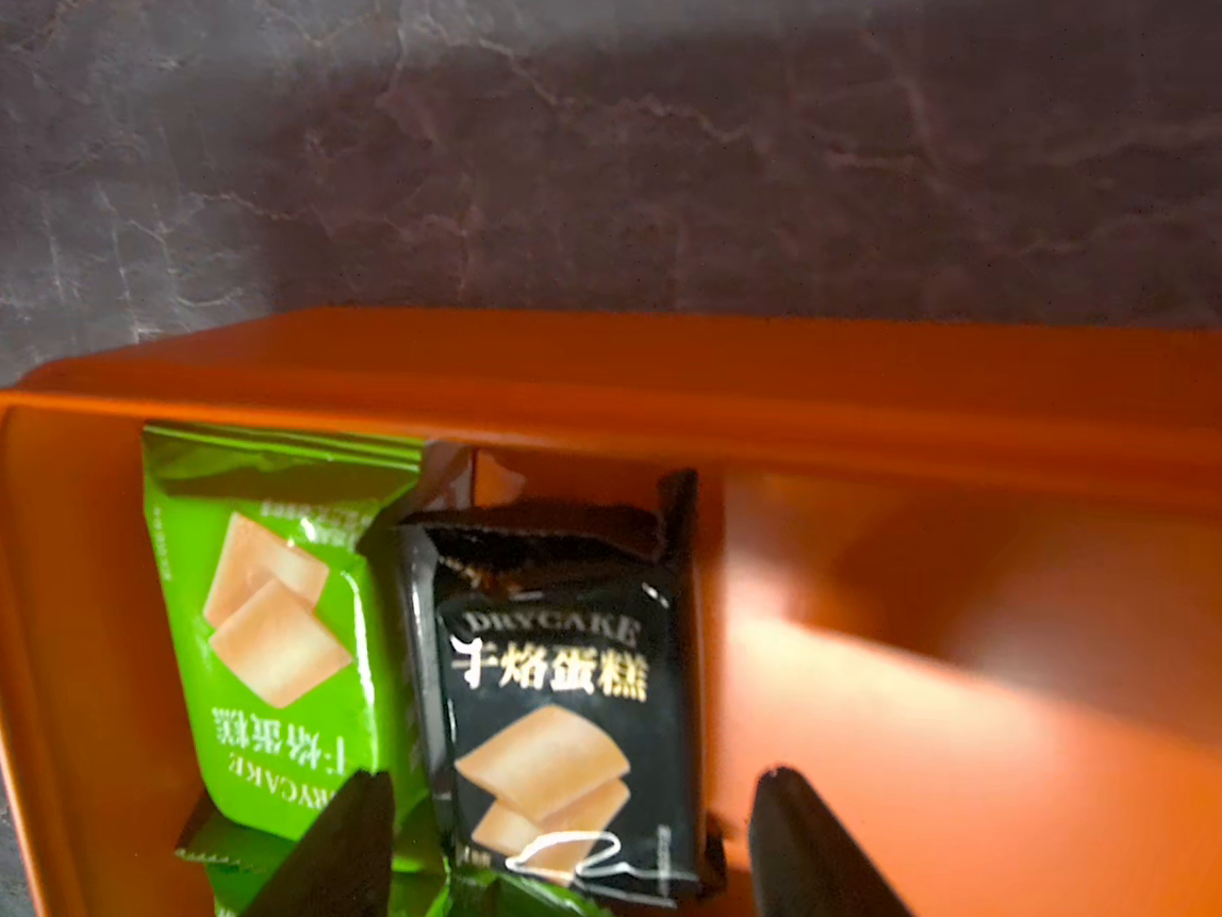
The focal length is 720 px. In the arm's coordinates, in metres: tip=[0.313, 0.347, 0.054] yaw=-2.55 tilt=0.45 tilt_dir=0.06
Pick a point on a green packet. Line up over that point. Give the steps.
Green packet: at (260, 505)
Where the gripper would land: (625, 709)
Error right in the picture ≈ -0.058 m
Error up in the picture ≈ 0.030 m
Picture right, in the arm's axes = (cos(yaw), sin(yaw)) = (cos(-2.55), sin(-2.55)) = (-0.830, -0.558)
Picture up, in the arm's axes = (-sin(yaw), cos(yaw)) = (0.558, -0.830)
Move = error right * picture right + error up * picture up = -0.058 * (-0.830, -0.558) + 0.030 * (0.558, -0.830) = (0.065, 0.007) m
New position = tip + move = (0.313, 0.347) + (0.065, 0.007) = (0.378, 0.354) m
Length of the move = sqrt(0.065^2 + 0.007^2) = 0.065 m
Lined up to begin with (within 0.02 m)? 0.065 >= 0.02, so no
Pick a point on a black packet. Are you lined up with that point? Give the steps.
Black packet: at (550, 589)
Where the gripper would land: (625, 709)
Error right in the picture ≈ -0.012 m
Error up in the picture ≈ 0.019 m
Picture right, in the arm's axes = (cos(yaw), sin(yaw)) = (cos(-2.55), sin(-2.55)) = (-0.830, -0.558)
Picture up, in the arm's axes = (-sin(yaw), cos(yaw)) = (0.558, -0.830)
Move = error right * picture right + error up * picture up = -0.012 * (-0.830, -0.558) + 0.019 * (0.558, -0.830) = (0.021, -0.009) m
New position = tip + move = (0.313, 0.347) + (0.021, -0.009) = (0.334, 0.338) m
Length of the move = sqrt(0.021^2 + (-0.009)^2) = 0.023 m
Lined up (within 0.02 m)? 0.023 >= 0.02, so no
